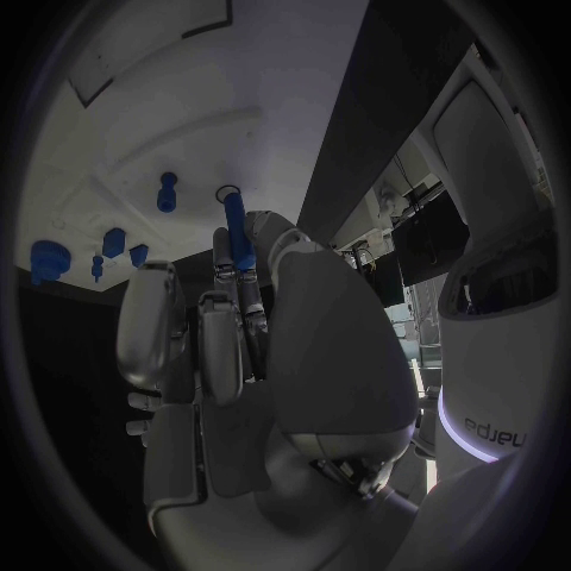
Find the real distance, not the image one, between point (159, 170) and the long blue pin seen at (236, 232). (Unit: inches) Looks like 2.8 inches.
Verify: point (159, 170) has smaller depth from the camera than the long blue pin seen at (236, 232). Yes
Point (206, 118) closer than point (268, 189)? Yes
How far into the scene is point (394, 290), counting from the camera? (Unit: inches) I'd estimate 41.7 inches.
